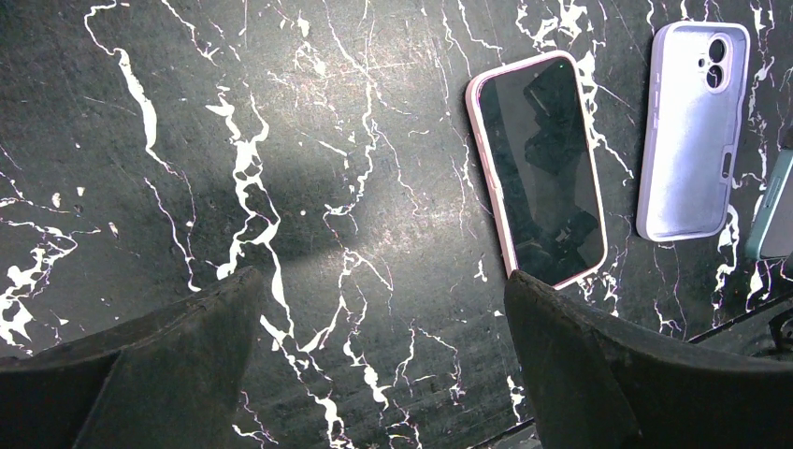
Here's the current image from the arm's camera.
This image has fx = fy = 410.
Operator: Find the distance between the teal phone near [769, 243] and the camera. Report lengths in centimetres. Number only.
Robot: 33.5
Operator: Lateral offset, tool tip to the teal phone near [769, 243], in centimetres?
Robot: 32.1 right
